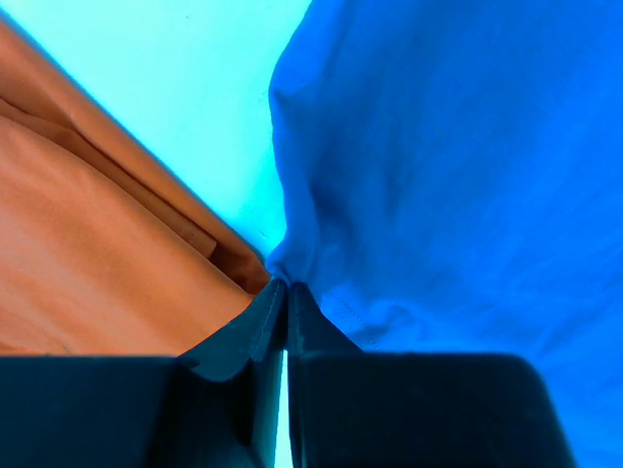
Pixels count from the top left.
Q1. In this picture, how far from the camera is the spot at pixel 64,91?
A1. around 0.169 meters

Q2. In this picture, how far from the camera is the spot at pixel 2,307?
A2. around 0.241 meters

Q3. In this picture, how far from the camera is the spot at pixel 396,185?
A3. around 0.156 meters

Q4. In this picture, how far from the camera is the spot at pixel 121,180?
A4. around 0.179 meters

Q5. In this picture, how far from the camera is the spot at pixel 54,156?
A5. around 0.164 meters

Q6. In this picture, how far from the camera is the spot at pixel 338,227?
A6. around 0.167 meters

